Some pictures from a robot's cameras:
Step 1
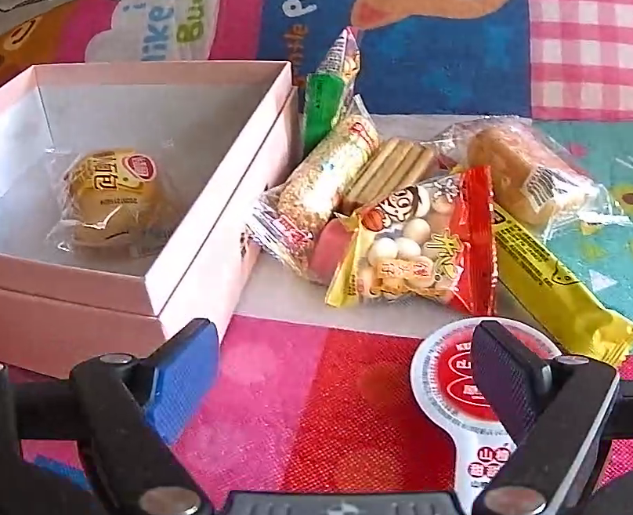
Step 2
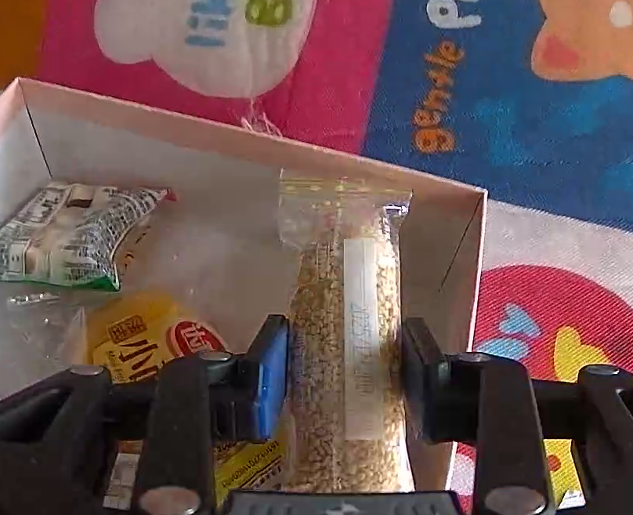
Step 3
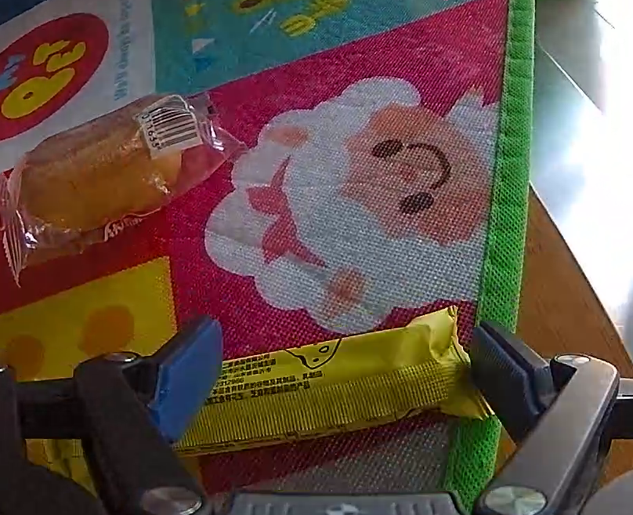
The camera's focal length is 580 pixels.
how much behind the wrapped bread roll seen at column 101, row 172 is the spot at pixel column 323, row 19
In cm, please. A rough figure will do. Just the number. 10
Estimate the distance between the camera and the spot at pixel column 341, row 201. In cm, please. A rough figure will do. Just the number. 22
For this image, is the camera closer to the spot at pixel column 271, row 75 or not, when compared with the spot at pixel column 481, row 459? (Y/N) N
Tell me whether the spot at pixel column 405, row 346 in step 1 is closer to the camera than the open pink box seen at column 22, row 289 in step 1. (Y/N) N
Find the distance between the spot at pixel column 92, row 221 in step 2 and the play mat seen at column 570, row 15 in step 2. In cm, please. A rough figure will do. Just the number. 23
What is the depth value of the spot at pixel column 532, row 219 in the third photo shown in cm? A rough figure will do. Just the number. 20
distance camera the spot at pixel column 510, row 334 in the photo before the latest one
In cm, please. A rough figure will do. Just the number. 24
